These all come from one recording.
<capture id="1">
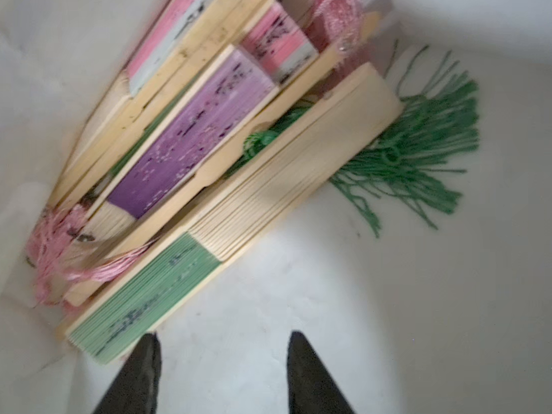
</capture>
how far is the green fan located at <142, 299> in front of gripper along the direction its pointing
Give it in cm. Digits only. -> 8.8
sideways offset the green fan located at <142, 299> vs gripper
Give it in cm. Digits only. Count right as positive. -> -5.4
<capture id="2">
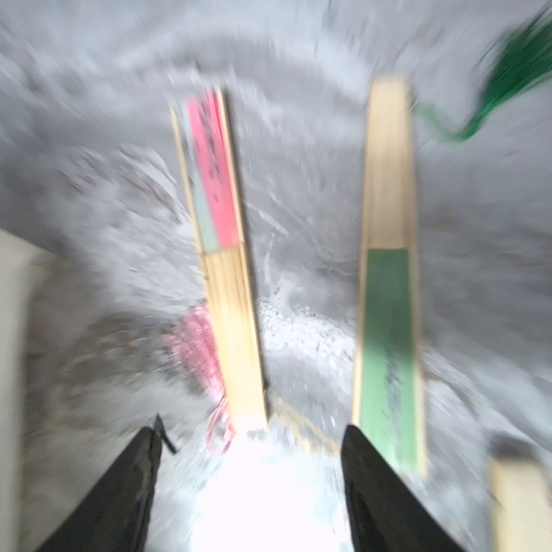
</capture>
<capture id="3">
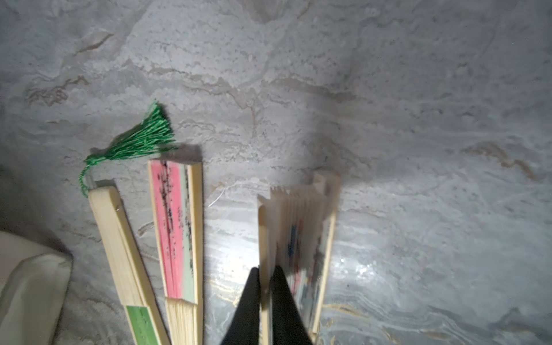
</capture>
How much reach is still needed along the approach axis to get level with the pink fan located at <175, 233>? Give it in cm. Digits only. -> 4.3
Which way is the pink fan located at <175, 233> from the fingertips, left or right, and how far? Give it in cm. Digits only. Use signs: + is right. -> -6.9
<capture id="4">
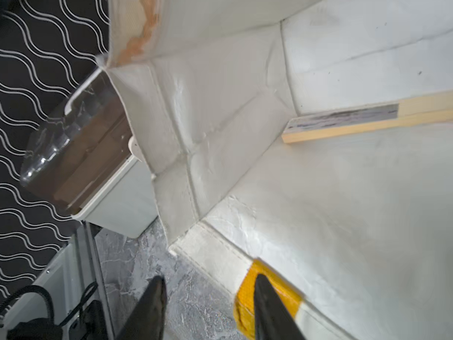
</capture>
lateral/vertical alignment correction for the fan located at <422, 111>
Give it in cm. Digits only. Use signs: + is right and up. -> [17.4, 2.2]
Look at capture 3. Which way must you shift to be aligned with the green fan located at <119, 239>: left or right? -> left
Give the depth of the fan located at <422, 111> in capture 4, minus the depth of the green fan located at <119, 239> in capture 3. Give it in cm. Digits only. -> 4.6
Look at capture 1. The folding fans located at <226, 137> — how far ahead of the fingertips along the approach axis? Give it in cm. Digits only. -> 8.4
